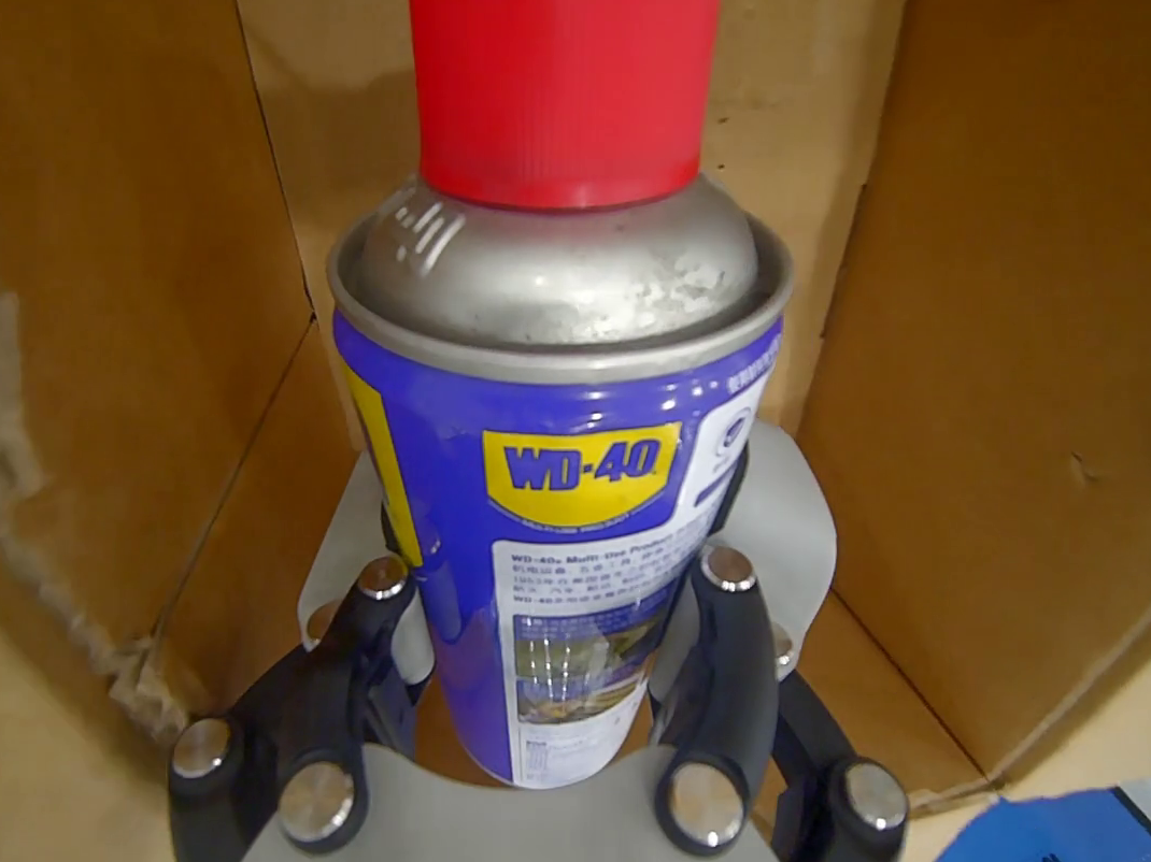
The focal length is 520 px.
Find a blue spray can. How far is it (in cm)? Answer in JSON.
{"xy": [553, 418], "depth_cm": 5.8}
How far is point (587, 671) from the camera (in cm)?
9.4
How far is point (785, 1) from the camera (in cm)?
15.8
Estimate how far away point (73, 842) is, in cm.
7.2
